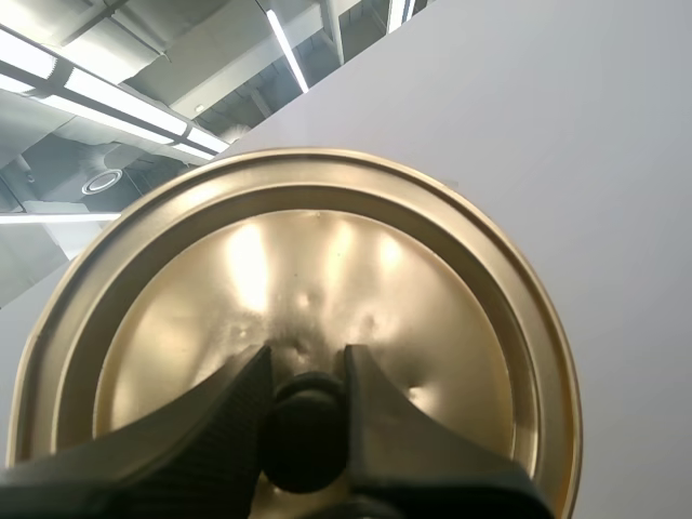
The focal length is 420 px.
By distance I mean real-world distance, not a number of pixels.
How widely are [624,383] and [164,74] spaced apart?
2.50 meters

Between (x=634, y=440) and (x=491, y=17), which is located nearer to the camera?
(x=634, y=440)

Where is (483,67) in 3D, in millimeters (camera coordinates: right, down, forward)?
(152, -223, 488)

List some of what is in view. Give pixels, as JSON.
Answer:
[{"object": "lid", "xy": [431, 281]}]

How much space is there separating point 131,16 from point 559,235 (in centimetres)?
207.4

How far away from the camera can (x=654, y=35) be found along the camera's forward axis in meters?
0.46

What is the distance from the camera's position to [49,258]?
2204 millimetres

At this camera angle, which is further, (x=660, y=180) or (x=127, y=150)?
(x=127, y=150)

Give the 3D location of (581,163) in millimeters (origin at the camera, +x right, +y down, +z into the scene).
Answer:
(233, -97, 427)

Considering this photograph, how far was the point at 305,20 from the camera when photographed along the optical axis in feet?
8.26

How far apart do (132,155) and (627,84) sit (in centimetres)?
244.1

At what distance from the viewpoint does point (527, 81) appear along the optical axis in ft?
1.55

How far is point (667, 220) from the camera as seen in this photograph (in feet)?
1.28

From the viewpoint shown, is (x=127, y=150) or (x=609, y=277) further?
(x=127, y=150)

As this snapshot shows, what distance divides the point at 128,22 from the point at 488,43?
190.4 cm

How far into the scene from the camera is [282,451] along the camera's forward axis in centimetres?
11.5

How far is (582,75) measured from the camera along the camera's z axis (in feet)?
1.51

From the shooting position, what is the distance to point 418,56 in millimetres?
510
